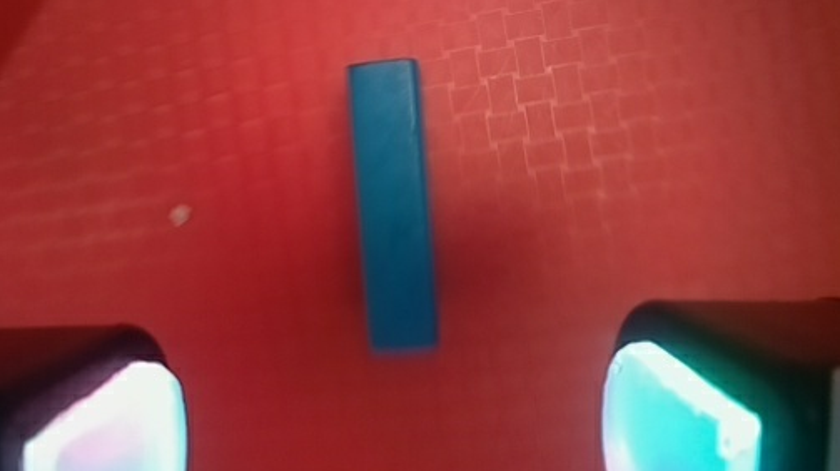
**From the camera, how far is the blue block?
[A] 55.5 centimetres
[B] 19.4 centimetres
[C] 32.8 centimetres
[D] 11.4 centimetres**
D

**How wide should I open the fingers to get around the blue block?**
1.5 centimetres.

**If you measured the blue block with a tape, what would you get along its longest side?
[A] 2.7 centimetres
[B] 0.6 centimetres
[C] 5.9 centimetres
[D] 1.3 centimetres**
C

